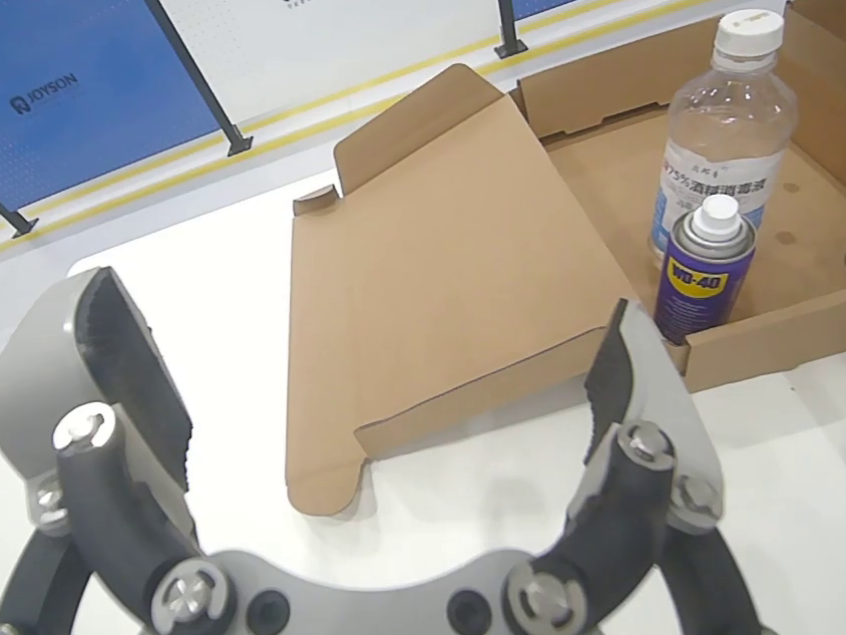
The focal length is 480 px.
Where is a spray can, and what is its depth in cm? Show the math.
Pixel: (714, 241)
Edge pixels: (664, 255), (741, 283)
Span in pixels = sqrt((741 - 664)^2 + (283 - 255)^2) = 82 px
Actual span: about 4.3 cm
Depth = focal length * actual span / span in pixels = 480 * 4.3 / 82 = 25.2 cm
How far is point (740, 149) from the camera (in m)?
0.257
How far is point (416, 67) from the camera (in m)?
2.406
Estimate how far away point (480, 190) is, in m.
0.417
